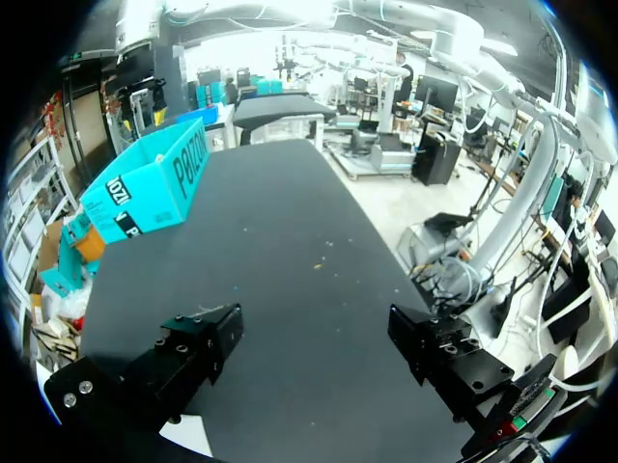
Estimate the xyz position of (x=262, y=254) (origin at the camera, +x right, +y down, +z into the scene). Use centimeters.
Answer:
(-9.0, 2.9, 34.4)

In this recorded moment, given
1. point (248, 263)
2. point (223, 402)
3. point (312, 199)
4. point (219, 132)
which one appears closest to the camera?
point (223, 402)

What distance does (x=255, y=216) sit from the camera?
16.20 inches

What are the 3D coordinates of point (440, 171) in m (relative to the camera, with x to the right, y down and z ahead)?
(1.398, -0.735, 1.866)

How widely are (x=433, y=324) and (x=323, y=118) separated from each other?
1.447m

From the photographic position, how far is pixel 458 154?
1747 millimetres

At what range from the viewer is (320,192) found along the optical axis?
47.9cm

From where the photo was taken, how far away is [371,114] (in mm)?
2950

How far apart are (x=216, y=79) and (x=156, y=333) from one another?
2.034 m

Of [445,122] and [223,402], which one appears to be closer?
[223,402]

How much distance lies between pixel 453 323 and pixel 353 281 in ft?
0.807

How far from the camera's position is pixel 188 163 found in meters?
0.433

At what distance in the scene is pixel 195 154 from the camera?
0.486 m

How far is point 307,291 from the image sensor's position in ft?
0.980

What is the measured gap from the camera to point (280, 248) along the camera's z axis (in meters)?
0.355

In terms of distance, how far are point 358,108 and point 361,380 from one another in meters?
4.176

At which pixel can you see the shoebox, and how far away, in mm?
(145,188), 301 mm

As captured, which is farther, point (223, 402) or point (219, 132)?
point (219, 132)
